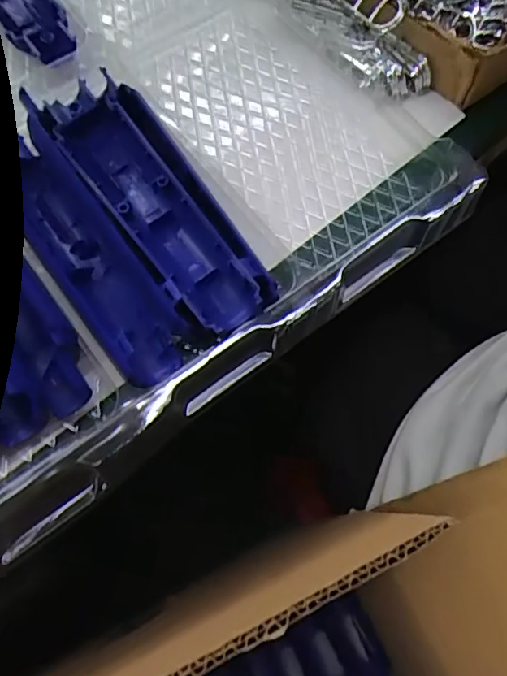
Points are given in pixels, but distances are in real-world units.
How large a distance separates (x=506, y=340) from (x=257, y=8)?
0.28 m

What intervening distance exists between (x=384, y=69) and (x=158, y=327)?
0.21 meters

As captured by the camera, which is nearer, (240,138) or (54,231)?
(54,231)

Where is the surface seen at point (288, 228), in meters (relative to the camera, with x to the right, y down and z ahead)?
(0.020, -0.062, 0.297)

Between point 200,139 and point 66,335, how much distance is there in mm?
153

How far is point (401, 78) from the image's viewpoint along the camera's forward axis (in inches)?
12.66

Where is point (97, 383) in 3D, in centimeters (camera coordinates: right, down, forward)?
(-7.7, 2.2, 25.8)

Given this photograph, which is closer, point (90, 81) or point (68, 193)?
point (68, 193)

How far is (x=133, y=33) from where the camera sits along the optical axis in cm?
34.4

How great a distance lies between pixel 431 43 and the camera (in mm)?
303

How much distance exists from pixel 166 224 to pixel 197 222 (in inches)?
0.77

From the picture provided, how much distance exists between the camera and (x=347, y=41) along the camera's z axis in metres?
0.32

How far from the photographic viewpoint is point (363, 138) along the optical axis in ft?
1.04

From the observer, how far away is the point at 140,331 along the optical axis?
0.27m

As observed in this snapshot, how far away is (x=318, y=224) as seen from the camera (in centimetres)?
29.9

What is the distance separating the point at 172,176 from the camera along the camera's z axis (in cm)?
27.3

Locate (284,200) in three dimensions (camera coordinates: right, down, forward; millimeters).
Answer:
(18, -79, 303)

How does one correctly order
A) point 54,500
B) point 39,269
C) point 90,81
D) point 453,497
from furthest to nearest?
point 90,81 → point 453,497 → point 39,269 → point 54,500

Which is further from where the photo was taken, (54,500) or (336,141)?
(336,141)

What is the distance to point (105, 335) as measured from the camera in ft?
0.80

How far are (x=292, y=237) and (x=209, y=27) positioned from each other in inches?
6.46

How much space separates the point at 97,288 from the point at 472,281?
0.33m

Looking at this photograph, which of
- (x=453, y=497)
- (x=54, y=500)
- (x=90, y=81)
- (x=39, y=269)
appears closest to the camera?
(x=54, y=500)
